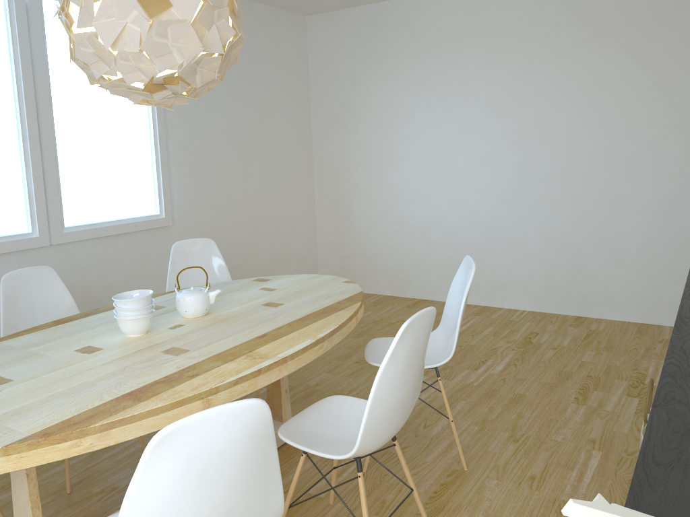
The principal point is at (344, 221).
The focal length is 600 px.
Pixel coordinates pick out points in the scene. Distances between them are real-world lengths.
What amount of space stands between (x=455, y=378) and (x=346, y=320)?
1482 millimetres

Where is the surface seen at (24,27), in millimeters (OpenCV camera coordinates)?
(-1847, -1117, 3438)

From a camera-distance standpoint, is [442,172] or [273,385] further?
[442,172]

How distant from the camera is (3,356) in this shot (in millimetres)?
2109

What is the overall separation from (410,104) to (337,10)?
1180 mm

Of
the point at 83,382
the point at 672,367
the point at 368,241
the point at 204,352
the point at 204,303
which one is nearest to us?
the point at 672,367

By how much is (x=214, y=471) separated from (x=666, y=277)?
4.13 metres

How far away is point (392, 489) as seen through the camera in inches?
97.1

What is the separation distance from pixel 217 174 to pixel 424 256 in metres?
1.99

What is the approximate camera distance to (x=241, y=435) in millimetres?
1247

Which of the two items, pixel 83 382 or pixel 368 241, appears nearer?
pixel 83 382

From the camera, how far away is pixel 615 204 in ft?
14.8

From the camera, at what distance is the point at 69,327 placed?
2.44 metres

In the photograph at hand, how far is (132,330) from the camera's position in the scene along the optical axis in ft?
7.39

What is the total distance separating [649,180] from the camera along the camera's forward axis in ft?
14.4

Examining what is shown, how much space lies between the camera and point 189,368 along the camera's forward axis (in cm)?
191

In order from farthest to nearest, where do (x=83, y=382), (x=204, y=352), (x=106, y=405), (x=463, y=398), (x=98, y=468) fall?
(x=463, y=398), (x=98, y=468), (x=204, y=352), (x=83, y=382), (x=106, y=405)

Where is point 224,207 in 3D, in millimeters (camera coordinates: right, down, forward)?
(-994, -115, 4926)

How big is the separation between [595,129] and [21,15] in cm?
395

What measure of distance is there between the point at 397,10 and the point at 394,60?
43 centimetres

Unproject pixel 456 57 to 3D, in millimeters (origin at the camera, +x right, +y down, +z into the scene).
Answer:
(943, -1383, 5045)

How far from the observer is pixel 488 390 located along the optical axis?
3416 mm
